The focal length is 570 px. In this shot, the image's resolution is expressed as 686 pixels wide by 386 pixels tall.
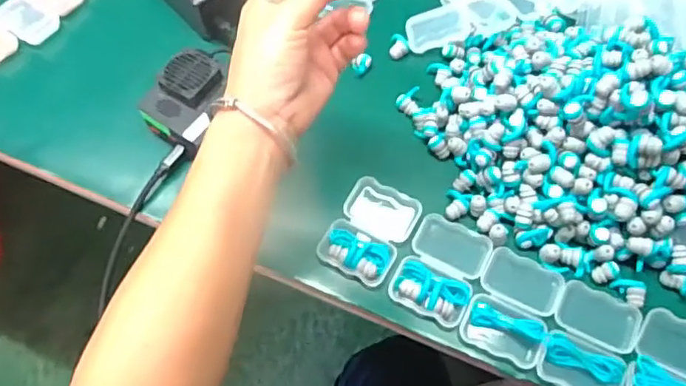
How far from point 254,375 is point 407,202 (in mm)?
773

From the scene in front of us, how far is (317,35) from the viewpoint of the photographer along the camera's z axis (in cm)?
37.6

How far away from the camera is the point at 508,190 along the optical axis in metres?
0.440

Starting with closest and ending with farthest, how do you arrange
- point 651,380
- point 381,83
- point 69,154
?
point 651,380, point 69,154, point 381,83

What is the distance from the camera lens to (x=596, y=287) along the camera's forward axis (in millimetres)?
418

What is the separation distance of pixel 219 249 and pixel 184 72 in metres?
0.200

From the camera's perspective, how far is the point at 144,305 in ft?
0.994

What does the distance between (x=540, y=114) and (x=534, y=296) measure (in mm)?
136

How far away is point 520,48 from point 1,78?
46.5 cm

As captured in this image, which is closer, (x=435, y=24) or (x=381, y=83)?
(x=435, y=24)

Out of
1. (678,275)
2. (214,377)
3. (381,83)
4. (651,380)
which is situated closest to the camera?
(214,377)

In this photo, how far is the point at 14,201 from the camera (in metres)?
1.223

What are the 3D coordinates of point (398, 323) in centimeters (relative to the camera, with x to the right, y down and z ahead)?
(4.1, 9.5, 41.1)

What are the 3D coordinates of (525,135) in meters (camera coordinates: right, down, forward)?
(0.141, -0.044, 0.439)

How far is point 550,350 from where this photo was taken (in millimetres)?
390

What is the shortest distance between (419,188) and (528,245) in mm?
199

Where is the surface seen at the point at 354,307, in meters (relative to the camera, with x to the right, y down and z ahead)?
(0.008, 0.084, 0.417)

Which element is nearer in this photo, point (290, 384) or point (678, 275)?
point (678, 275)

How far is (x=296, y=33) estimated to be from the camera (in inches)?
12.87

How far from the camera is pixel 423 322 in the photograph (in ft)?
1.343

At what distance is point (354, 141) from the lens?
630 mm

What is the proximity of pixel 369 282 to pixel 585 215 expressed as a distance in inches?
6.60

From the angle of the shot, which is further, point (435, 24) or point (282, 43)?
point (435, 24)
